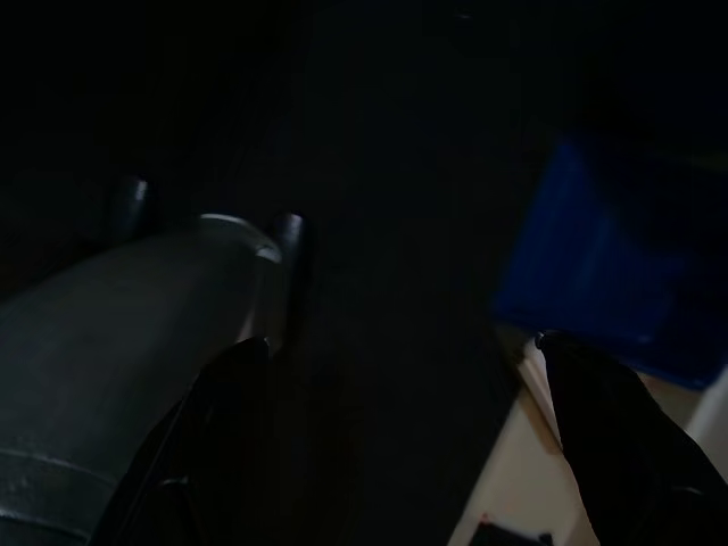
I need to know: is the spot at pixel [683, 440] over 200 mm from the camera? No
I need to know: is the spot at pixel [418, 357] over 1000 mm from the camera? No
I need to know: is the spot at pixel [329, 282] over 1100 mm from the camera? No
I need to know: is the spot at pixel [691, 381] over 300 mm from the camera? Yes
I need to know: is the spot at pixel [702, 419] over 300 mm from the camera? Yes
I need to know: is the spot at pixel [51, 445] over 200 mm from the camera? No
